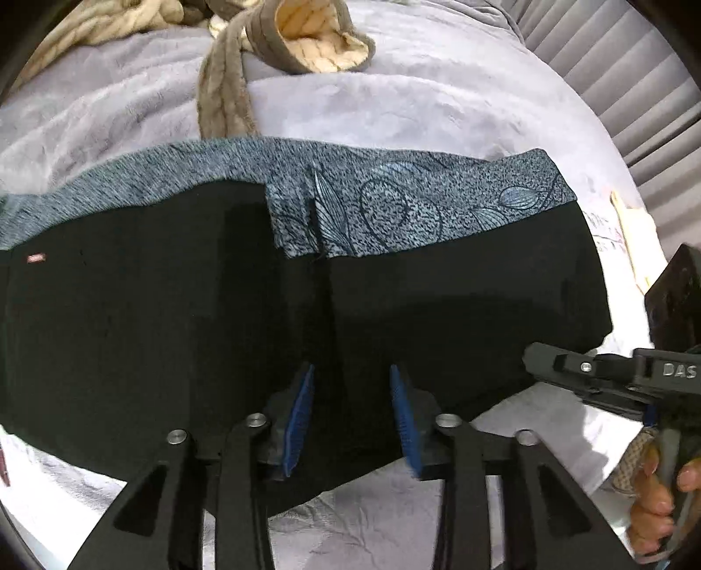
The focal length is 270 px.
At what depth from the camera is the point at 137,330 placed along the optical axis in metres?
0.084

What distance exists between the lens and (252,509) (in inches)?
1.48

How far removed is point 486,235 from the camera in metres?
0.130

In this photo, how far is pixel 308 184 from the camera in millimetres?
114

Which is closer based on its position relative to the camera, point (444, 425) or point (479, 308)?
point (444, 425)

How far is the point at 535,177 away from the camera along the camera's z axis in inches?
6.49

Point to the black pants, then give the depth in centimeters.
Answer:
[175,329], 8.8 centimeters

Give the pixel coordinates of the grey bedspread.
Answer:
(438, 110)

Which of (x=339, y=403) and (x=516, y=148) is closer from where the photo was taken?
(x=339, y=403)

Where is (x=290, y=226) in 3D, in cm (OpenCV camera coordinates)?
(-2.5, -3.0, 10.9)

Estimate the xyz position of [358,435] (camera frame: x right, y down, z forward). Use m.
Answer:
(0.003, 0.055, 0.097)

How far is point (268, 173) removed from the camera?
4.41 inches

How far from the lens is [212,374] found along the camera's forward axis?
8.9 cm

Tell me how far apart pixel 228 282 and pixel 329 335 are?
1.77 inches

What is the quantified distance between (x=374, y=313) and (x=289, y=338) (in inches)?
1.38

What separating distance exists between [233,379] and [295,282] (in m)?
0.045

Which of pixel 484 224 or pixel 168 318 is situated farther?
pixel 484 224

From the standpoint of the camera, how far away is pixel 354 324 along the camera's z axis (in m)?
0.105

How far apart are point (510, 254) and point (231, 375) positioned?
148mm
